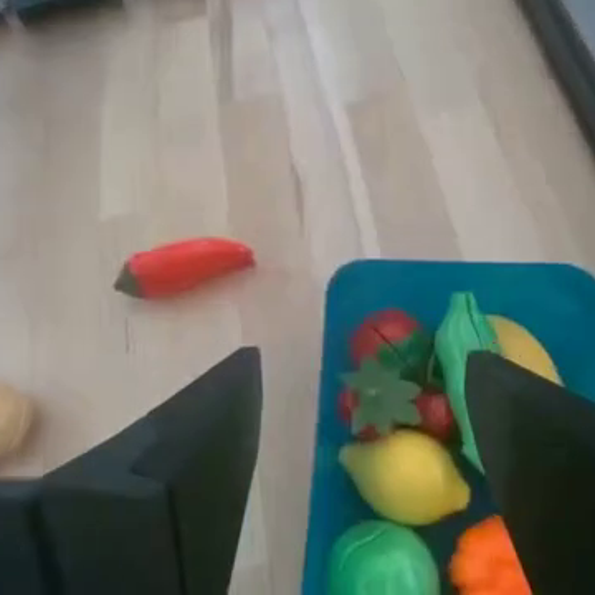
Which way, left or right, should the robot turn its wrist to bring the red pepper seen at (162, 271) to the middle of the picture?
Answer:
Left
Suppose wrapping paper unrolled sideways across the frame reached the red pepper seen at (162, 271) first and the green toy vegetable seen at (382, 564) second. Which edge, right or left, did it start at?
Answer:
Left
